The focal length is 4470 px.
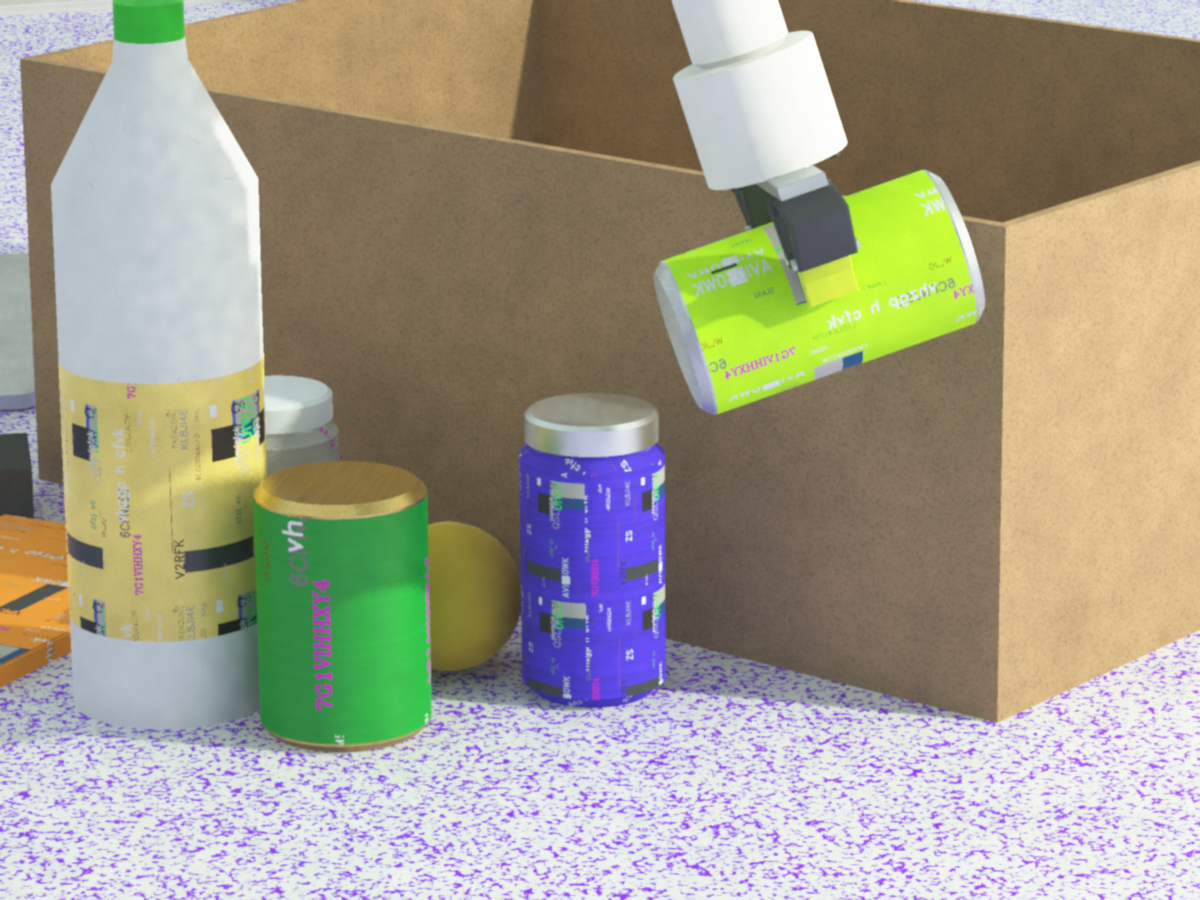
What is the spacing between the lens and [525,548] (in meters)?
1.95

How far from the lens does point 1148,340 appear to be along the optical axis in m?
1.97

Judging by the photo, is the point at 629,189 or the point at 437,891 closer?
the point at 437,891

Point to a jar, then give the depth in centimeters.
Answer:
(592, 550), 192.7 centimeters

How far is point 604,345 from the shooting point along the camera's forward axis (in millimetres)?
2029

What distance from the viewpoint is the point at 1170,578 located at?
2.02 metres

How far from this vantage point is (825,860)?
177.6cm

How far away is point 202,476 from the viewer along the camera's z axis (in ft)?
6.25

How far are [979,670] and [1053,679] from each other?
46 millimetres

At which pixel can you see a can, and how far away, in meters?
[788,342], 1.787 meters

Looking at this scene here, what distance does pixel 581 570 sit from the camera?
6.333 ft

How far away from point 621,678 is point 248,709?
16.3cm

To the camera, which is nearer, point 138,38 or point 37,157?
point 138,38

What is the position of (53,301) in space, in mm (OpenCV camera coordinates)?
(-277, -75, 2263)

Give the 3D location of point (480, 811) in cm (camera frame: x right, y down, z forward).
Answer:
(-4.9, 14.8, 183.2)

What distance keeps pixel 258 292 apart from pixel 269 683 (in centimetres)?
16.8

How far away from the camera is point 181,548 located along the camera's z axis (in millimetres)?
1910

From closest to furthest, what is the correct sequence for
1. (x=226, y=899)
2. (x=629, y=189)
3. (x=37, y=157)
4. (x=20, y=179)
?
(x=226, y=899)
(x=629, y=189)
(x=37, y=157)
(x=20, y=179)
